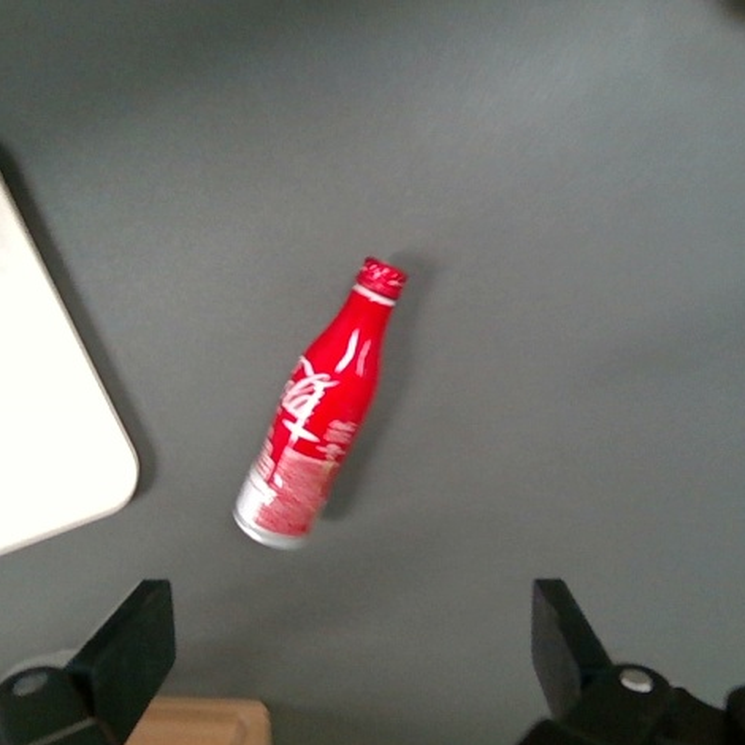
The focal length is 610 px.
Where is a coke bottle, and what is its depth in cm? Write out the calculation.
Location: (309, 414)
Opposite edges: (258, 542), (391, 265)
Size in pixels = √((391 − 258)² + (542 − 265)²) = 307 px
Actual size ≈ 18.7 cm
Depth = focal length × actual size ÷ size in pixels = 610 × 18.7 ÷ 307 = 37.2 cm
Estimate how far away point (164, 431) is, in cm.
40.4
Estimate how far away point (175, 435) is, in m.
0.405
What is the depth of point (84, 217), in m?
0.380
